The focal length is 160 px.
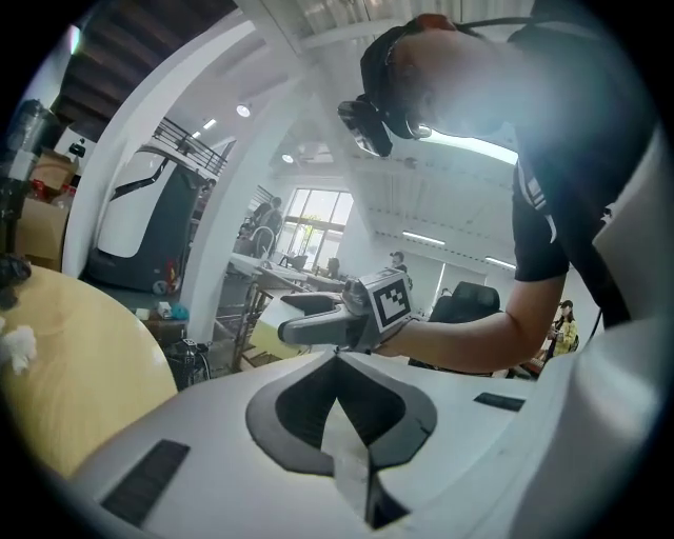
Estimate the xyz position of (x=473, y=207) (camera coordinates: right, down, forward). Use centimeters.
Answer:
(261.5, -125.5, 239.8)

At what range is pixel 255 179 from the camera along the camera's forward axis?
3.256 ft

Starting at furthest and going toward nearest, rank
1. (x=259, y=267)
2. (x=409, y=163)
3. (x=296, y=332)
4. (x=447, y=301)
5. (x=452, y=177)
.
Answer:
(x=452, y=177)
(x=409, y=163)
(x=447, y=301)
(x=259, y=267)
(x=296, y=332)

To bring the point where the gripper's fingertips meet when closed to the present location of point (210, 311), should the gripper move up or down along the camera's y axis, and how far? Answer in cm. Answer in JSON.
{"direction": "down", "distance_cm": 22.2}

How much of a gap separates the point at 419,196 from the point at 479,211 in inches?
49.16

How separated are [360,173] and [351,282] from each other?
301.4cm

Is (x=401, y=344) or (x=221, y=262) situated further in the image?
(x=221, y=262)

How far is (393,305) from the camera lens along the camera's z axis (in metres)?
0.208

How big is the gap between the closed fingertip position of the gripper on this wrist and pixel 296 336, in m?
0.097

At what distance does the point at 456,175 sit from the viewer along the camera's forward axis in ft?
6.141

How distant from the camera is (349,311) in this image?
0.720 ft

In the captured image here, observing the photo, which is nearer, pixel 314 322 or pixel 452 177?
pixel 314 322

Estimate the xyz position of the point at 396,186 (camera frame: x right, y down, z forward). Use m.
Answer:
(1.128, -1.654, 2.738)

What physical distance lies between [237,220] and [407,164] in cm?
198.9

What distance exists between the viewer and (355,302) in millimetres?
224

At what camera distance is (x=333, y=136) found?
1.683 metres

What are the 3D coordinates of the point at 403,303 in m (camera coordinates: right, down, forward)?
(0.094, 0.044, 0.214)

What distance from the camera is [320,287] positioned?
2.341 m

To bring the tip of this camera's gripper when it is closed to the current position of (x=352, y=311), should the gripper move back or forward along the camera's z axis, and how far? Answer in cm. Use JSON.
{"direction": "forward", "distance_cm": 10.5}

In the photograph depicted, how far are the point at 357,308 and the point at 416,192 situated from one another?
328.5 cm

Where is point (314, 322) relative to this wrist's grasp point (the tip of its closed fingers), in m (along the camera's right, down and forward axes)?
(-0.037, 0.009, 0.083)

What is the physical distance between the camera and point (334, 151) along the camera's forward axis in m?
1.965

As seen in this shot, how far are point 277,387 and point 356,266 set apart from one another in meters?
5.110

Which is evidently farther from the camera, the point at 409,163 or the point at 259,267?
the point at 409,163

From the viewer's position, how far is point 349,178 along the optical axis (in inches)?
101.26

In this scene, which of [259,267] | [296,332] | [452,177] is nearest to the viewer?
[296,332]

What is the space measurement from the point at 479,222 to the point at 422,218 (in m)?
1.316
